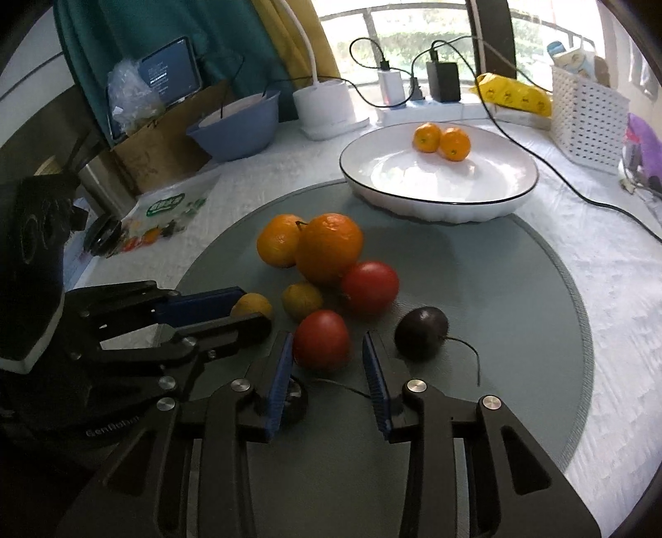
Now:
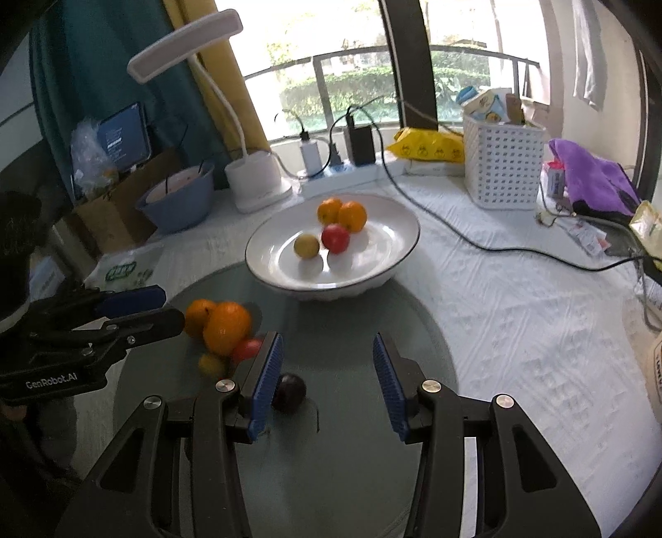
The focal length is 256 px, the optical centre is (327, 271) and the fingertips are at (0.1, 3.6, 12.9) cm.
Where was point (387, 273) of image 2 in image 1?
[516, 200]
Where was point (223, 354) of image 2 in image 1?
[323, 279]
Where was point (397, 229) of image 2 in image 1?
[508, 161]
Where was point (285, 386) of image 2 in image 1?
[430, 322]
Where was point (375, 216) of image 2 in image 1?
[478, 147]
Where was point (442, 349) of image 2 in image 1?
[574, 290]
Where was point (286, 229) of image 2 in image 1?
[379, 150]
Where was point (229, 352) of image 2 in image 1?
[334, 276]
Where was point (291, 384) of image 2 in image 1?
[435, 320]
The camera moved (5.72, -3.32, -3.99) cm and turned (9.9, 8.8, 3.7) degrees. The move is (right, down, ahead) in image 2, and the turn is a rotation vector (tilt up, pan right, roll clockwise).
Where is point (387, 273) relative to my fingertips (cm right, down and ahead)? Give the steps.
Match in image 1: (516, 200)
Lens distortion: too large to triangulate
Depth ≈ 19.2 cm
Right of the camera = (x - centre x) * depth / focal length = (387 - 327) * 19.2 / 256 = 4.5 cm
Down from the camera = (y - centre y) * depth / focal length = (273 - 271) * 19.2 / 256 = 0.1 cm
From the fingertips = (right, down, depth) - fingertips = (4.5, 0.1, 19.2) - (0.1, 3.6, 12.9) = (4.4, -3.5, 6.3) cm
Would the fingertips close on that exact spot? no
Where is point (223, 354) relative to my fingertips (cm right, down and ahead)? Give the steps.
Match in image 1: (323, 279)
Lens distortion: too large to triangulate
Depth ≈ 17.6 cm
Right of the camera ≈ -8.0 cm
Down from the camera ≈ 6.3 cm
From the fingertips = (right, down, depth) - fingertips = (-8.0, 6.3, 17.6) - (0.1, 3.6, 12.9) = (-8.1, 2.7, 4.7) cm
Would the fingertips close on that exact spot? no
